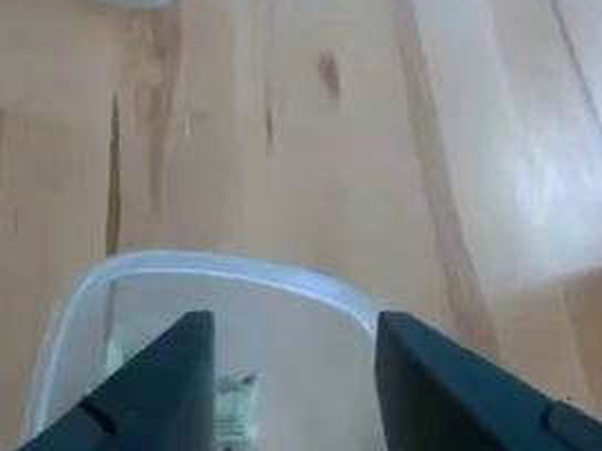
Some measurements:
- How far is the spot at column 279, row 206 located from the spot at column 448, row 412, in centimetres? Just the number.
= 16.4
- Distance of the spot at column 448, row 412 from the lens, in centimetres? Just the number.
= 8.3
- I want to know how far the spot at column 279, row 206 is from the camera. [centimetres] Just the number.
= 24.3
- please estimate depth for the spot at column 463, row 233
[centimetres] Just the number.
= 27.5
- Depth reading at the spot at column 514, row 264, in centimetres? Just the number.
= 27.9
